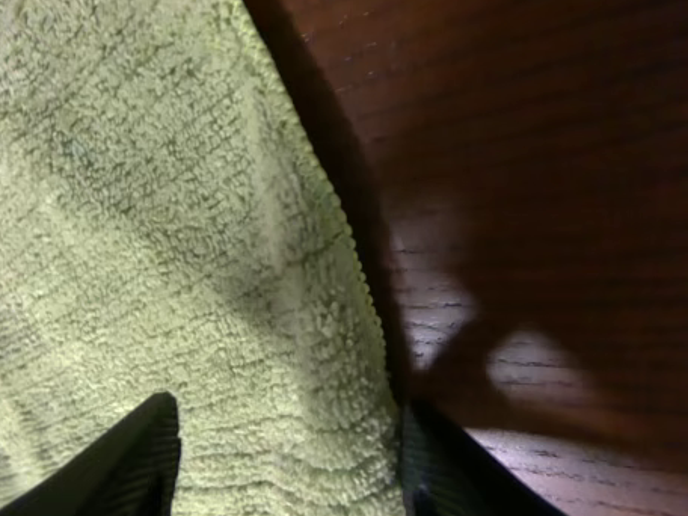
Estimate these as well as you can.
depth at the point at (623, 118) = 7.2 centimetres
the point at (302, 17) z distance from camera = 8.3 centimetres
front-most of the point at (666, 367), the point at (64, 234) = The point at (666, 367)
